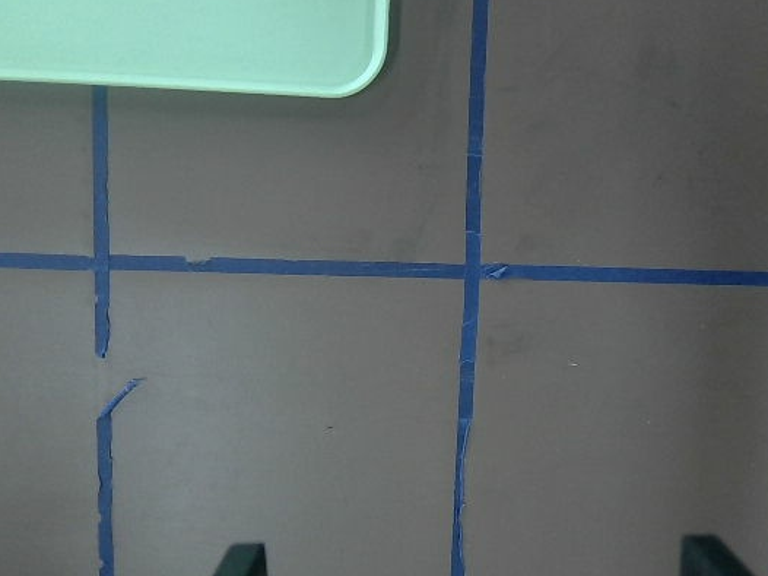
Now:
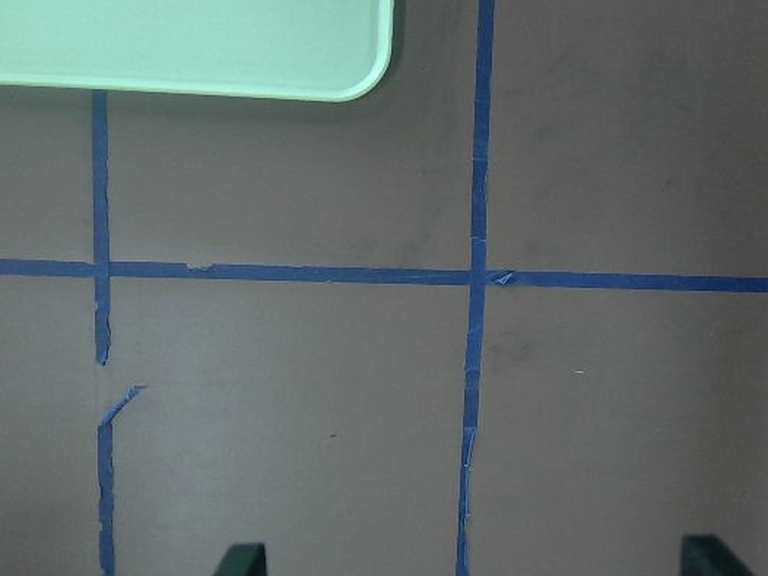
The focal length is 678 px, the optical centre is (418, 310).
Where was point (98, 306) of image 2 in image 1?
[98, 299]
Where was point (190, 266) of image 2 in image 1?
[189, 260]
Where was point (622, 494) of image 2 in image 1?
[615, 485]
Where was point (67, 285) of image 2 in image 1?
[68, 279]
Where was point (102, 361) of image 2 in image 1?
[102, 354]
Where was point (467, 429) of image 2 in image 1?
[463, 420]
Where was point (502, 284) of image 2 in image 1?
[497, 277]
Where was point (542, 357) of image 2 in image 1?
[536, 349]
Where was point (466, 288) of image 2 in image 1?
[461, 282]
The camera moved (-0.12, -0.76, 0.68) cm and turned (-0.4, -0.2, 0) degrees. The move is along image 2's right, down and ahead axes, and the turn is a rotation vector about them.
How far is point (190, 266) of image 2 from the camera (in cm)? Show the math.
Match in image 1: (189, 260)
Lens distortion: small
Without the rotation = (189, 260) rotated by (0.4, 0.2, 0) degrees = (192, 255)
Disparity in y = 255 − 266 = -11 px
Pixels from centre = 255 − 310 = -55 px
Depth = (focal length × move down − pixels from centre × move ahead) / disparity = (678 × (-0.76) − (-55) × 0.68) / (-11) = (-515.28 − (-37.4)) / (-11) = -477.88 / (-11) = 43.4 cm
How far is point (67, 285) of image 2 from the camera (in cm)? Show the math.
Match in image 1: (68, 279)
Lens distortion: small
Without the rotation = (68, 279) rotated by (0.4, 0.2, 0) degrees = (71, 274)
Disparity in y = 274 − 285 = -11 px
Pixels from centre = 274 − 310 = -36 px
Depth = (focal length × move down − pixels from centre × move ahead) / disparity = (678 × (-0.76) − (-36) × 0.68) / (-11) = (-515.28 − (-24.48)) / (-11) = -490.8 / (-11) = 44.6 cm
